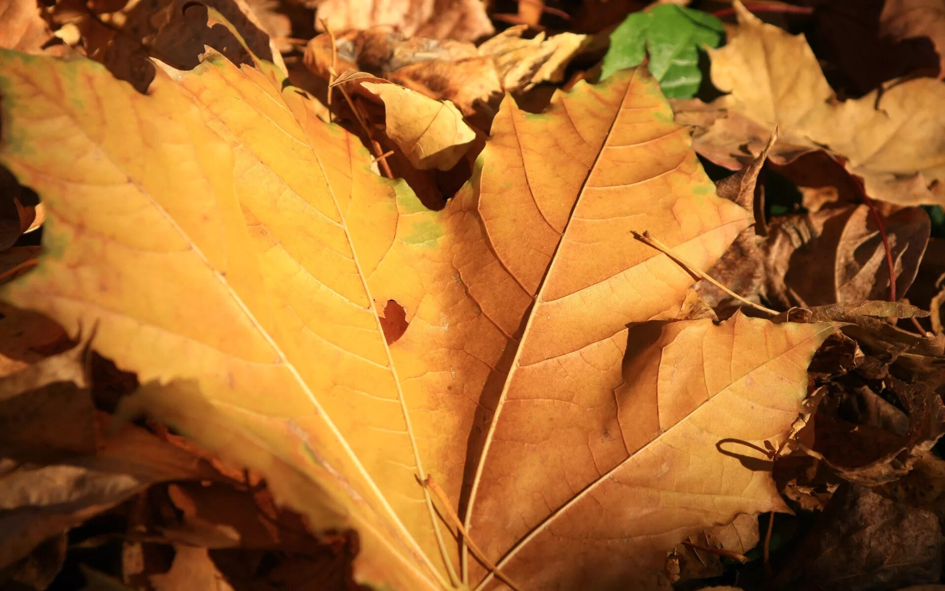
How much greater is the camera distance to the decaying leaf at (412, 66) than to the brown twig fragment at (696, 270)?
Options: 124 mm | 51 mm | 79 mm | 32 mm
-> 51 mm
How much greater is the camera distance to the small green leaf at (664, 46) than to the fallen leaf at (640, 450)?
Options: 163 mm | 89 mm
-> 89 mm
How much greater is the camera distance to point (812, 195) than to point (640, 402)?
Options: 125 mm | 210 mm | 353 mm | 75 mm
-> 75 mm
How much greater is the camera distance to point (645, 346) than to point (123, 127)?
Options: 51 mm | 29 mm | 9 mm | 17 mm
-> 29 mm
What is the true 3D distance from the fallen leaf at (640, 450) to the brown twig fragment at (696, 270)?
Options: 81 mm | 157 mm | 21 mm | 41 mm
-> 41 mm
